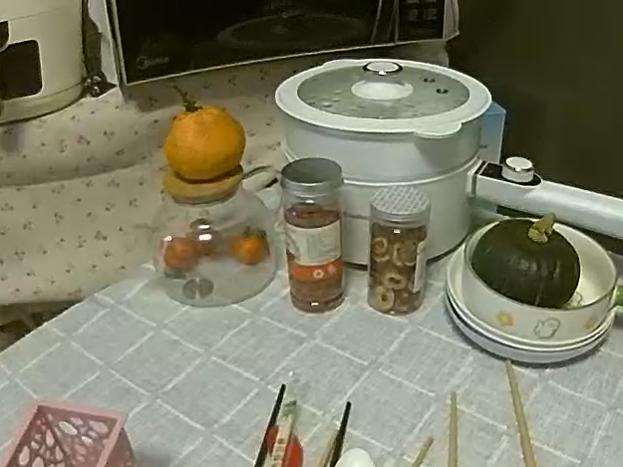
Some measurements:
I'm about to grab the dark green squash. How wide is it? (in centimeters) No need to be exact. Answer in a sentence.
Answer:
The true width of the dark green squash is 10 centimeters.
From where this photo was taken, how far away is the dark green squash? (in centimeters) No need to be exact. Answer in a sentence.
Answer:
The dark green squash sits 52 centimeters from the camera.
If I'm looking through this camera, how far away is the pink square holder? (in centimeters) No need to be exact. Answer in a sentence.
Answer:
The pink square holder sits 41 centimeters from the camera.
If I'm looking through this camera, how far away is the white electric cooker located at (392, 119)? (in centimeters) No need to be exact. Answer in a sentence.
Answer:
The distance from the camera to the white electric cooker located at (392, 119) is 57 centimeters.
